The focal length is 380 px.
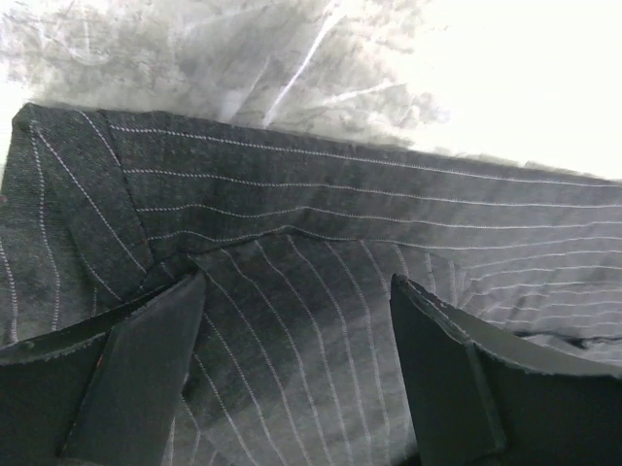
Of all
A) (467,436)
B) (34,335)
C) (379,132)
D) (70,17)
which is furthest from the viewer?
(379,132)

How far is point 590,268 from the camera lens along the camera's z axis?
25.2 centimetres

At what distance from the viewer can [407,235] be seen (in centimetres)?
17.1

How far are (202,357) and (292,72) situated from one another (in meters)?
0.11

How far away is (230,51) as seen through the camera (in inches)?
4.54

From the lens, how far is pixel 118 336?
0.282ft

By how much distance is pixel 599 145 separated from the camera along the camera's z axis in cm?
20.5

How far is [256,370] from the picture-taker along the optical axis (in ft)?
0.51

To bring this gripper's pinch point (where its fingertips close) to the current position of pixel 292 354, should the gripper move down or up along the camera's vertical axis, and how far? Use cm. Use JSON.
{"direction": "down", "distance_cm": 3.2}

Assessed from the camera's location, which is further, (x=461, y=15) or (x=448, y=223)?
(x=448, y=223)

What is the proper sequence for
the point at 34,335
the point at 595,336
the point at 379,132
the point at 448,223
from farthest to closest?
the point at 595,336
the point at 448,223
the point at 379,132
the point at 34,335

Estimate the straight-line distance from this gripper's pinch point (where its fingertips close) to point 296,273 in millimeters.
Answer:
3

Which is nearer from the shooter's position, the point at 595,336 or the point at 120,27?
the point at 120,27

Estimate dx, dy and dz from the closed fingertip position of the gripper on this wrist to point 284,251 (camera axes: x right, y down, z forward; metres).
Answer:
(-0.004, -0.011, 0.001)

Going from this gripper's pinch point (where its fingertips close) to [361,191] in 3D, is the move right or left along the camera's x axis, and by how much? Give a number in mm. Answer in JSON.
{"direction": "right", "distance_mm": 26}

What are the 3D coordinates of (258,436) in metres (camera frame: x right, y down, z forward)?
(-0.024, 0.092, 0.174)

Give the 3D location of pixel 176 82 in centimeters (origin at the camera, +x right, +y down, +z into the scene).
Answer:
(-4.0, -4.6, 11.4)

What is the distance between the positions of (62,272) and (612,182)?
276 millimetres

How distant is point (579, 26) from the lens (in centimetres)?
16.0

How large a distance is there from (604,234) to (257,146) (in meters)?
0.23

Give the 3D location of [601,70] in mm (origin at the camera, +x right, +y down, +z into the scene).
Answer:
(137, -78, 177)

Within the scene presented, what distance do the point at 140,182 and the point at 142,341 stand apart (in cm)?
4.6

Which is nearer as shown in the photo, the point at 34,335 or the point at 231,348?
the point at 34,335

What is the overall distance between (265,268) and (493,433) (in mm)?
98

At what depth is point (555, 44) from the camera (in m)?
0.16

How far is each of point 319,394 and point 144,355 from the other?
99mm

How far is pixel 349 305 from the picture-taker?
0.526 feet
